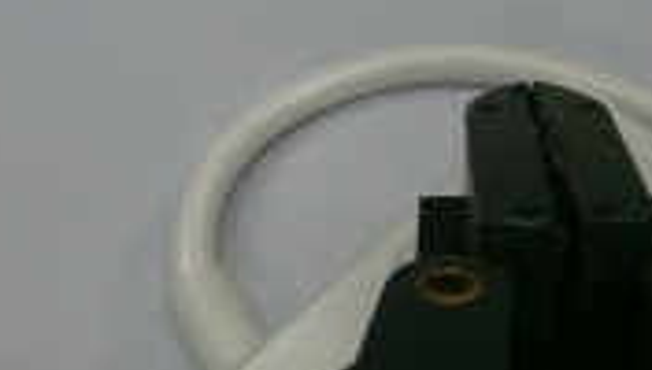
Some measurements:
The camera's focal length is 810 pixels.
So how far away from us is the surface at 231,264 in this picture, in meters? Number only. 0.14
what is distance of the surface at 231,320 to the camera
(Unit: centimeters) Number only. 13
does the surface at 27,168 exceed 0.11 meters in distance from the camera yep
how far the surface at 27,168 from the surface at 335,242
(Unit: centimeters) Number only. 6
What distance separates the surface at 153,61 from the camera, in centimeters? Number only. 17
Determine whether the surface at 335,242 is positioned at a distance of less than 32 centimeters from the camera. yep
